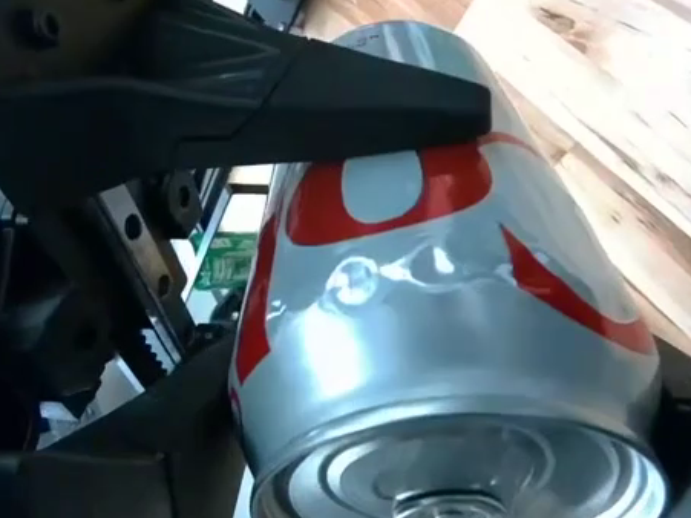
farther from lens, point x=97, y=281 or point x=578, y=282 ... Point x=97, y=281
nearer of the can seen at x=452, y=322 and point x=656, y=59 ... The can seen at x=452, y=322
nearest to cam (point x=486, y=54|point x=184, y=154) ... Point x=184, y=154
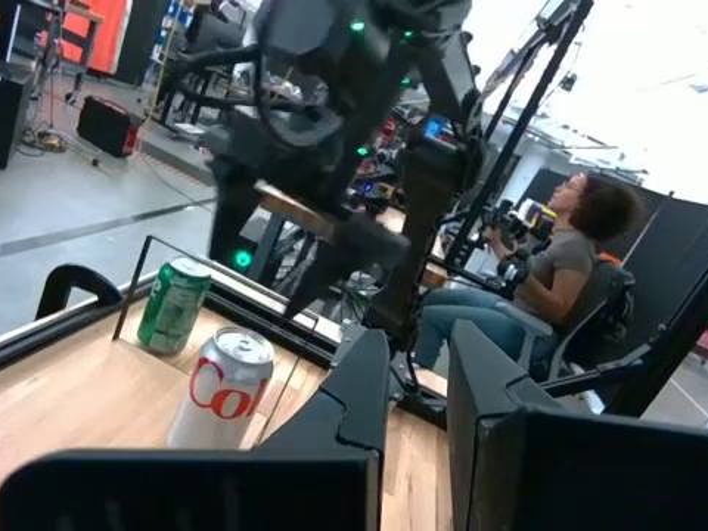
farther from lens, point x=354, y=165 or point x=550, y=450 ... Point x=354, y=165
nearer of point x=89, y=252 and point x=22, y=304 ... Point x=22, y=304
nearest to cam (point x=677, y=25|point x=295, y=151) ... Point x=295, y=151
